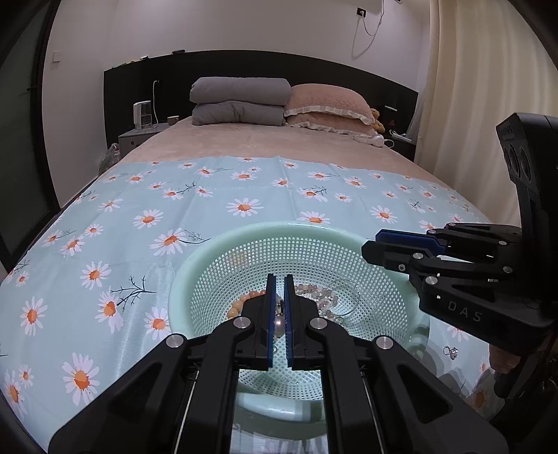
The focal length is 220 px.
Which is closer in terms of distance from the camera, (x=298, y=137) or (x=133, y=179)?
(x=133, y=179)

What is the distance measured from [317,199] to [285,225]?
0.208m

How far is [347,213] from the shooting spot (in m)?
0.407

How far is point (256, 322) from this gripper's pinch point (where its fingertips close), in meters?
0.049

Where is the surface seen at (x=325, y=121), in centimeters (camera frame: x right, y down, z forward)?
(32.3, -72.3, 132.5)

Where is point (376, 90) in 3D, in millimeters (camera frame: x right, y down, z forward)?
(879, -1237, 1507)

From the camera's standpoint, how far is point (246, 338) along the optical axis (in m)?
0.073

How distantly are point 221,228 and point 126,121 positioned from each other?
6.236 feet

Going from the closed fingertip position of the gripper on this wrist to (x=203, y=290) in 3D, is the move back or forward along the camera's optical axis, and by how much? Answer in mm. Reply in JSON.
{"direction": "forward", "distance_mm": 48}

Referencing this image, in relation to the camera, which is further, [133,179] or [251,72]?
[251,72]

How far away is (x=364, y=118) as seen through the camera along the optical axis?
1.270 metres

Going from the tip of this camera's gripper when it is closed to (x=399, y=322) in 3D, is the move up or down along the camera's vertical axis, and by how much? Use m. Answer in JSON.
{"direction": "down", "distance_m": 0.049}

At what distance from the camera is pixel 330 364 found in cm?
5.7

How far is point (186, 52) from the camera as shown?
1.169 meters

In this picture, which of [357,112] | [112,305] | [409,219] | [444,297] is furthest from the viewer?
[357,112]

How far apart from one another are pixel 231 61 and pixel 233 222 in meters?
1.610

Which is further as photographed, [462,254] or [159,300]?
[159,300]

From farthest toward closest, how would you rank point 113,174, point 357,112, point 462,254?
point 357,112 → point 113,174 → point 462,254

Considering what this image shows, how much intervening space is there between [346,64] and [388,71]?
448 millimetres

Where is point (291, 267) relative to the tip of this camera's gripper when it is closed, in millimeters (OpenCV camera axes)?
(16, 14, 129)

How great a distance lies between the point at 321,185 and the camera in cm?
49.4

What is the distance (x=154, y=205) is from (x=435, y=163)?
1866mm

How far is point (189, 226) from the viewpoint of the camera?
0.321 m

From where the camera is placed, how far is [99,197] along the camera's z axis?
37.1 centimetres

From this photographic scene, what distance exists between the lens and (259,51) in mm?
1258

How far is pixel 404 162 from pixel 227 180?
3.091ft

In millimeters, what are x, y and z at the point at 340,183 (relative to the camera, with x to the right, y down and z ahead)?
(157, -112, 526)
